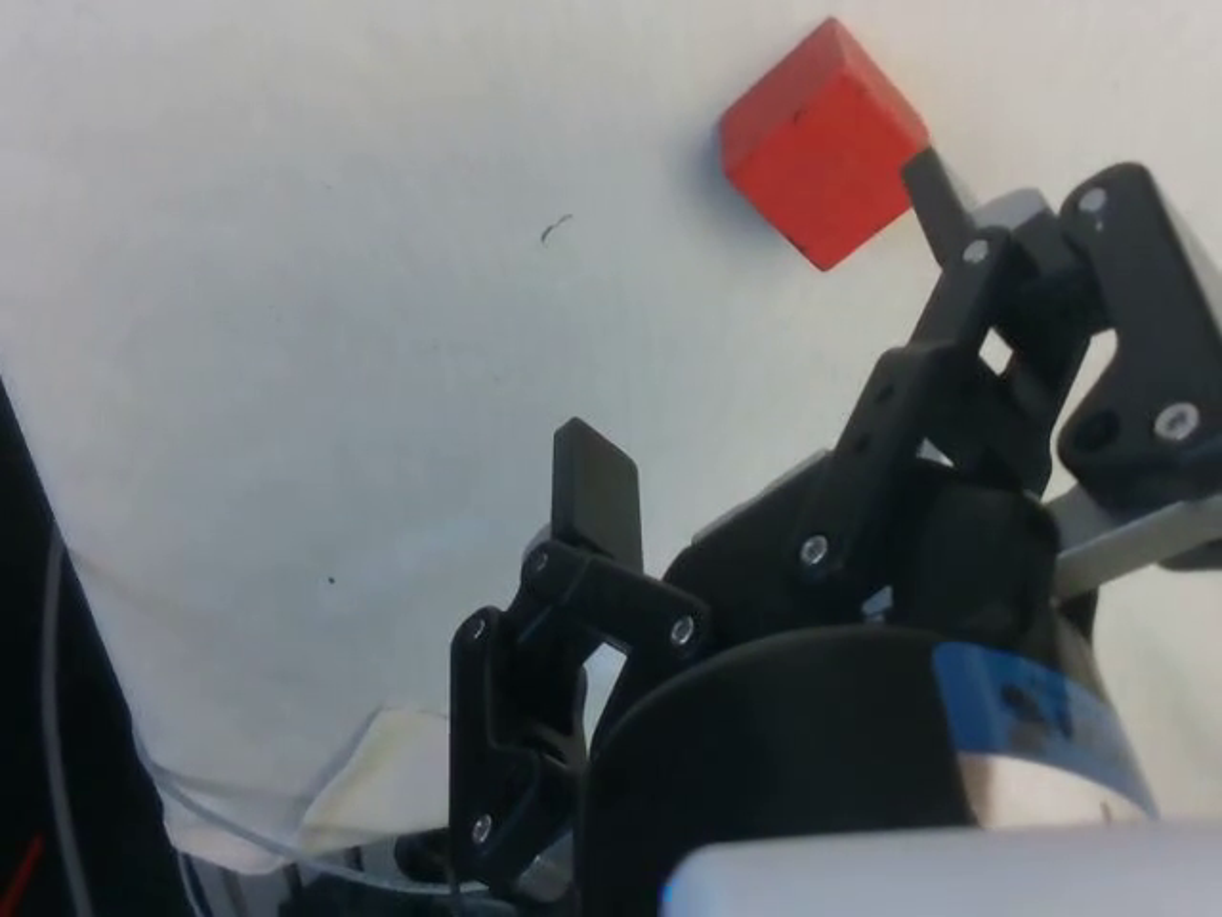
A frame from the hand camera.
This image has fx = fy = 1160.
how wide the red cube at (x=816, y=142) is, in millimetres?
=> 57 millimetres.
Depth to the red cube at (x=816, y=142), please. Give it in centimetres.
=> 35.3 centimetres.
